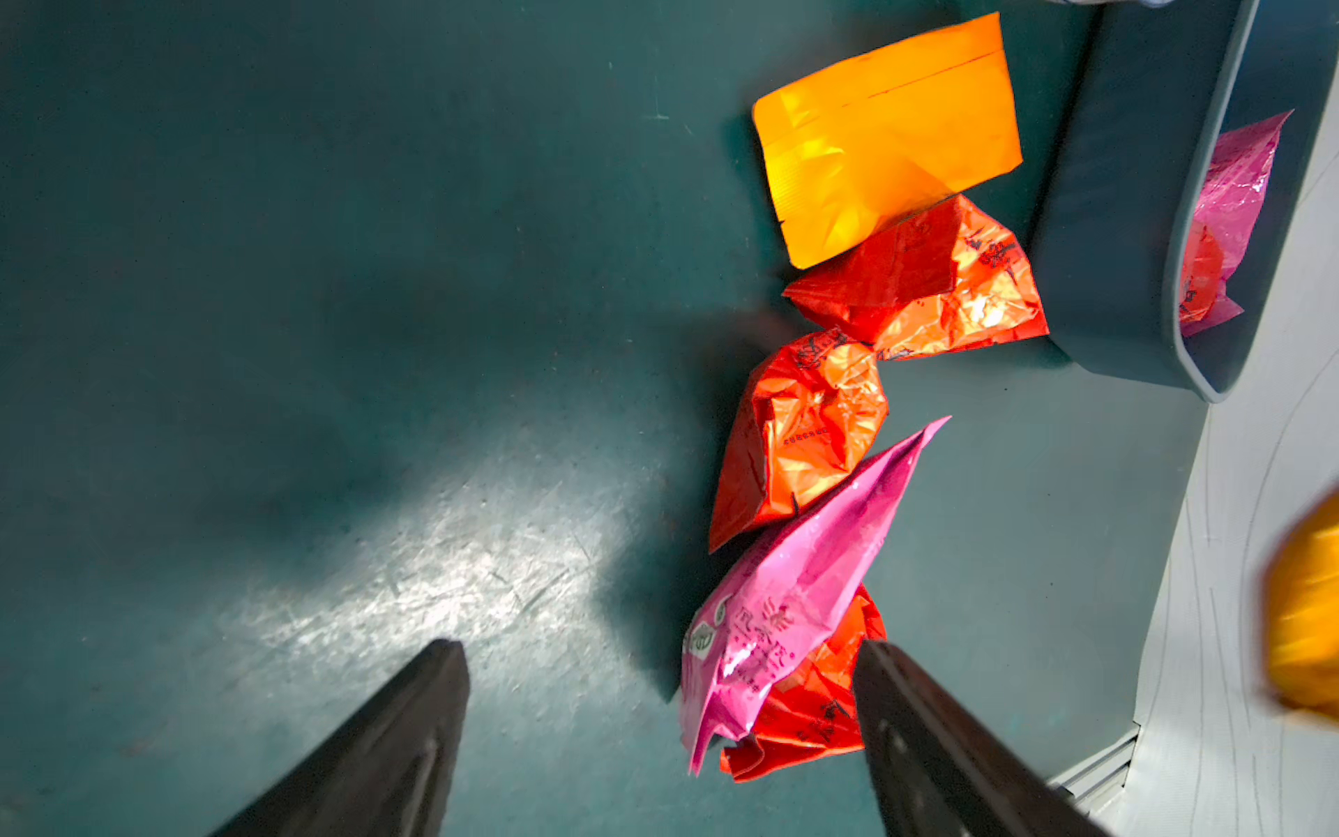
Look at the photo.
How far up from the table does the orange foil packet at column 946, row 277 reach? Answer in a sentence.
Its top is 0.054 m up.
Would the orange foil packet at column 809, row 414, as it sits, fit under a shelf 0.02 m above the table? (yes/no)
no
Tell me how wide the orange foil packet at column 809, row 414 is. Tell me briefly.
0.041 m or so.
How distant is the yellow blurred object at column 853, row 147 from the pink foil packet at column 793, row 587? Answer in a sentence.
I'd say 0.142 m.
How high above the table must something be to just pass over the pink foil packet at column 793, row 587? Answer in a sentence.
It reaches 0.045 m.
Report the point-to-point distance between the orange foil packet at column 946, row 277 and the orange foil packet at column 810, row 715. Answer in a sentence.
It's about 0.148 m.
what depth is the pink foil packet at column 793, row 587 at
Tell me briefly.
Approximately 0.152 m.
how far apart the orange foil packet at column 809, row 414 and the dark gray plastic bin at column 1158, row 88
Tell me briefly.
Estimated: 0.240 m.
